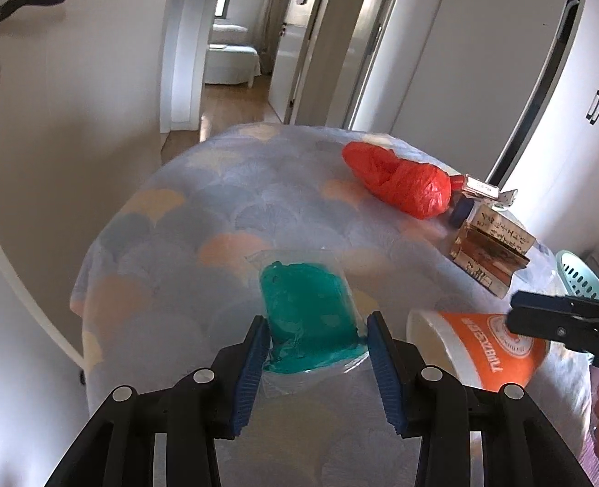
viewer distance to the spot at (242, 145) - 32.9 centimeters
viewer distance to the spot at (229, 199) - 25.5 centimeters
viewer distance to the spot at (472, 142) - 68.7 centimeters
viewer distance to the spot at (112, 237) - 19.4 centimeters
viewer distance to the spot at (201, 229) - 22.1 centimeters
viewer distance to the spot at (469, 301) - 22.3 centimeters
